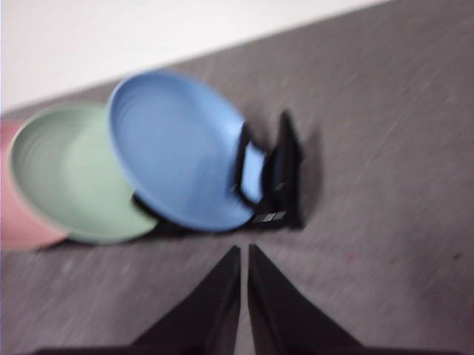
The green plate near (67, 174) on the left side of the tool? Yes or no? Yes.
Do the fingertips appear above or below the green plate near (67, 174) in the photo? Below.
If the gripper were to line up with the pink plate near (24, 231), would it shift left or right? left
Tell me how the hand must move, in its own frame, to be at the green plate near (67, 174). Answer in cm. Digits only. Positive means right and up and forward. (-21.5, -7.4, 28.0)
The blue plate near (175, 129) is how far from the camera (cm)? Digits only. 39.0
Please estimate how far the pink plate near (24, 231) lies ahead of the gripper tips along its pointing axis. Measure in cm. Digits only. 27.9
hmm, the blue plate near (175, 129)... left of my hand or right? left
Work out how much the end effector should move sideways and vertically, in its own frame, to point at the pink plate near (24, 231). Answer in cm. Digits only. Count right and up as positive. (-28.6, -15.3)
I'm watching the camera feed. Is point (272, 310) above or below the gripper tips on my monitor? Below.
